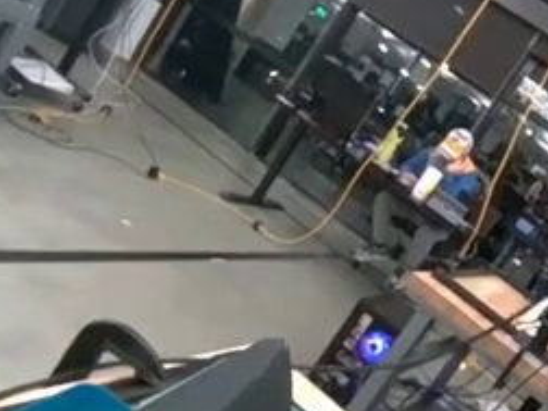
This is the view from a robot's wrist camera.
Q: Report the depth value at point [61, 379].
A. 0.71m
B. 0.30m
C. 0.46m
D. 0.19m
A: A
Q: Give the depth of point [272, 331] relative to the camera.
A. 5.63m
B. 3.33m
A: B
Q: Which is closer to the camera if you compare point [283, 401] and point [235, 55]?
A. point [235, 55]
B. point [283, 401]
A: B
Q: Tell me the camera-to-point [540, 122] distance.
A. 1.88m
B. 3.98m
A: B
